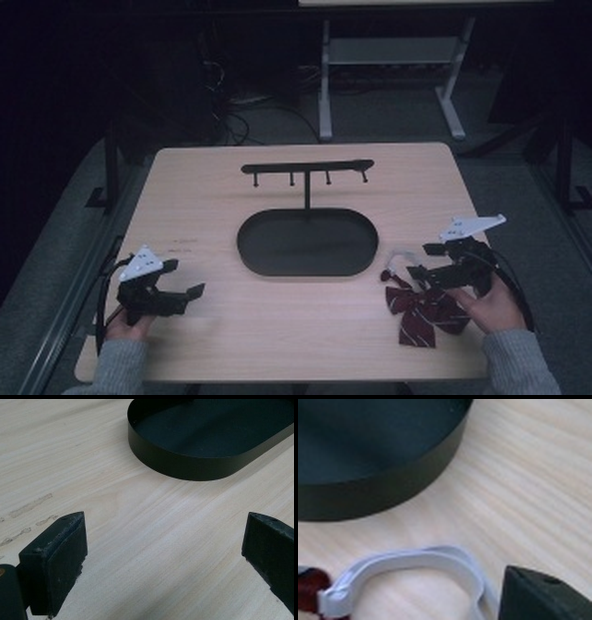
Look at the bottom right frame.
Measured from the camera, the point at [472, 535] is 21.8 centimetres away.
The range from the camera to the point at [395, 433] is 24.2 centimetres.
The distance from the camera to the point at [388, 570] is 19.9 centimetres.
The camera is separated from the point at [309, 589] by 16.9 centimetres.
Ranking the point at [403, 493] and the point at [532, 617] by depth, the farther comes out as the point at [403, 493].
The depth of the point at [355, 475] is 22.2 centimetres.
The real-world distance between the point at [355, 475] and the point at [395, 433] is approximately 3.4 centimetres.
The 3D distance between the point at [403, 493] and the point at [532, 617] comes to 12.9 centimetres.
